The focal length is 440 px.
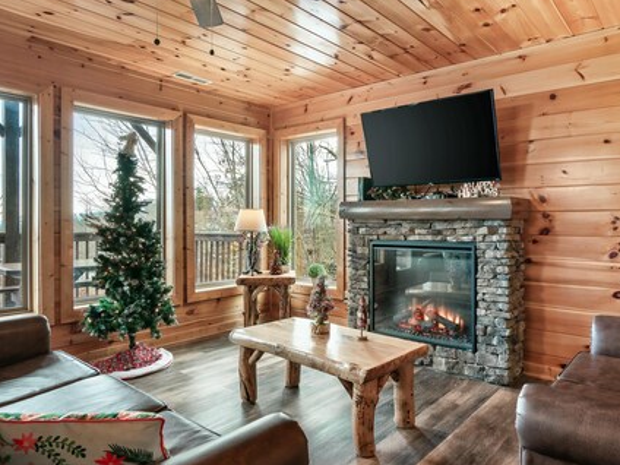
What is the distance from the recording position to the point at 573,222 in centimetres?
320

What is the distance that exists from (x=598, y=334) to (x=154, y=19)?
11.3 feet

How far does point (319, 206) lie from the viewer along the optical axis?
507 centimetres

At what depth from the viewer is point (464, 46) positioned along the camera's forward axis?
3367 mm

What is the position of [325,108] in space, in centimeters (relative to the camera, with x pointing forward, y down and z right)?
(483, -137, 18)

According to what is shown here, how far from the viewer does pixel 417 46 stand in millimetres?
3402

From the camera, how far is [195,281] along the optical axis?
472cm

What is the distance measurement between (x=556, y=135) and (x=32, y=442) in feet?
11.7

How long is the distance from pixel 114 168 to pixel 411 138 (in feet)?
8.37

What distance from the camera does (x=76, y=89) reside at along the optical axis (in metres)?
3.83

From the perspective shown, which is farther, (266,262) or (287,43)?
(266,262)

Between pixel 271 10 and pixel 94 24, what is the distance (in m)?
1.33

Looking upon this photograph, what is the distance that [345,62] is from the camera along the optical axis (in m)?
3.80

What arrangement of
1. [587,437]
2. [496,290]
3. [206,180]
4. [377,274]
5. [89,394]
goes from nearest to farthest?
[587,437] → [89,394] → [496,290] → [377,274] → [206,180]

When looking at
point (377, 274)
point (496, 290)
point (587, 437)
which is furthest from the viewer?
point (377, 274)

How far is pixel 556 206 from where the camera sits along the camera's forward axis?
328 centimetres

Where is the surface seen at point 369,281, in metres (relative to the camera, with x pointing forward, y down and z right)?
(4.13, 0.45, 0.56)

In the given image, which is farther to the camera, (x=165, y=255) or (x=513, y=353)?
(x=165, y=255)

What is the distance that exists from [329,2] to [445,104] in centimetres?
130

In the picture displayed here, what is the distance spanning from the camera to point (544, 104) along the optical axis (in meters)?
3.30

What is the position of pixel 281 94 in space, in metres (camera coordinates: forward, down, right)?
(4.83, -1.52, -0.30)

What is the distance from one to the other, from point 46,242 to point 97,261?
0.45m

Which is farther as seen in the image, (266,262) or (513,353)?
(266,262)
